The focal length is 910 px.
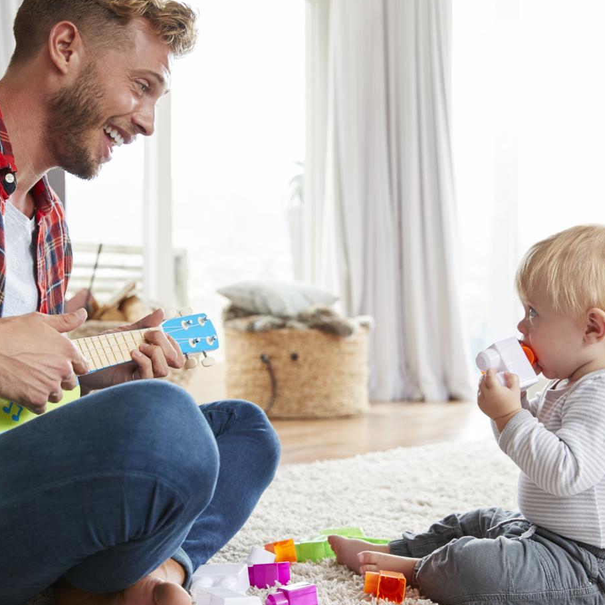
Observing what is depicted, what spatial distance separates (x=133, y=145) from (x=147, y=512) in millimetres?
3031

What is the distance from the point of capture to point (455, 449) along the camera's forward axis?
2.69 metres

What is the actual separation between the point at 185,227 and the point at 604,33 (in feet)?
7.00

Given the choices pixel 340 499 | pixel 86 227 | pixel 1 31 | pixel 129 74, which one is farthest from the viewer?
pixel 86 227

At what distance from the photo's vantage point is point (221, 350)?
440 cm

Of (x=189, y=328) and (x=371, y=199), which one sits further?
(x=371, y=199)

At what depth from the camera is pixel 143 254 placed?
387cm

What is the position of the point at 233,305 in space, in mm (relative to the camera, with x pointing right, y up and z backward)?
(-287, -12, -3793)

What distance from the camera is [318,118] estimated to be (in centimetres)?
471

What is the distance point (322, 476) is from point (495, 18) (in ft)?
9.79

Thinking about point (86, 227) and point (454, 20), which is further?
point (454, 20)

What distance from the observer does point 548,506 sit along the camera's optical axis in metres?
1.27

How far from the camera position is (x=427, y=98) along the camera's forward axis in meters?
4.28

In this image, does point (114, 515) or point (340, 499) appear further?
point (340, 499)

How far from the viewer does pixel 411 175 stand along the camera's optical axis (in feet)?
14.0

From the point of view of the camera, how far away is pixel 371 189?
4.40m

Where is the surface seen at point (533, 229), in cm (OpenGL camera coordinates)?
(112, 35, -446)

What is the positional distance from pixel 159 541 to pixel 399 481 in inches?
50.7

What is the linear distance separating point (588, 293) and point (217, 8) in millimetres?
3268

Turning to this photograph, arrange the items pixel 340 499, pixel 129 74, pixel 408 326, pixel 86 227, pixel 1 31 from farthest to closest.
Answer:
pixel 408 326
pixel 86 227
pixel 1 31
pixel 340 499
pixel 129 74

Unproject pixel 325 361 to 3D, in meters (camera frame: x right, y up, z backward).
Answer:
(0.09, -0.24, -3.68)

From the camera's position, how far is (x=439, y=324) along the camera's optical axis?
429 cm

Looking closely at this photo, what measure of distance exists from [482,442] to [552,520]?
158 centimetres
